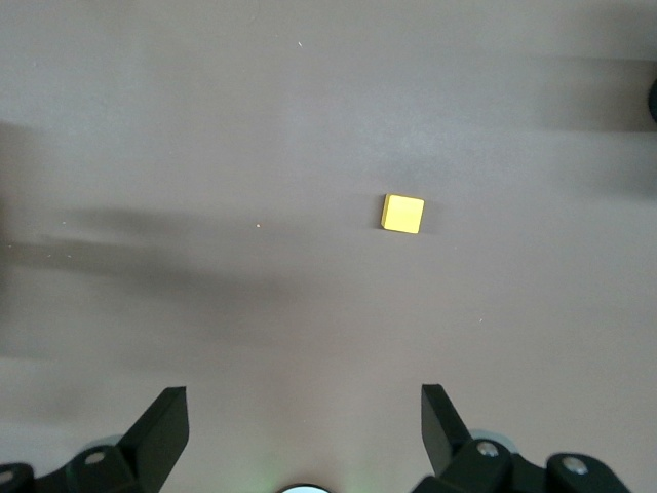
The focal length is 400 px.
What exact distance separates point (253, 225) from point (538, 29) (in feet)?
1.66

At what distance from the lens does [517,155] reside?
23.46 inches

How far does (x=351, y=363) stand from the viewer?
0.67 meters

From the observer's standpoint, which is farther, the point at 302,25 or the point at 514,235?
the point at 514,235

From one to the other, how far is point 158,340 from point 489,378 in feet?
1.85

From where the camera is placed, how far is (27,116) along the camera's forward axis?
0.60 m

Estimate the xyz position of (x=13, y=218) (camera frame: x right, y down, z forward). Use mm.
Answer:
(-513, -48, 636)

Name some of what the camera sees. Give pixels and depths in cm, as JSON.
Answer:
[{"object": "block", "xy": [401, 213], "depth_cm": 57.2}]

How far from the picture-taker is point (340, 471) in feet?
2.34

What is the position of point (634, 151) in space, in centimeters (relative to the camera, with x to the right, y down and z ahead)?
(45.5, -14.5, 58.9)

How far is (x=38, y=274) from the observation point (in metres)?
0.65

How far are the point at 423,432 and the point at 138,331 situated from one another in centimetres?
62.5

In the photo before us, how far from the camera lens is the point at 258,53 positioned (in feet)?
1.90

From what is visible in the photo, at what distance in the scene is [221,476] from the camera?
722 millimetres

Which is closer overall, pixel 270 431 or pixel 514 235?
pixel 514 235

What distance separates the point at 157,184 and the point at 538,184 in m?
0.59

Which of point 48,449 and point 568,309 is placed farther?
point 48,449

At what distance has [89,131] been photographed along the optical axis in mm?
606
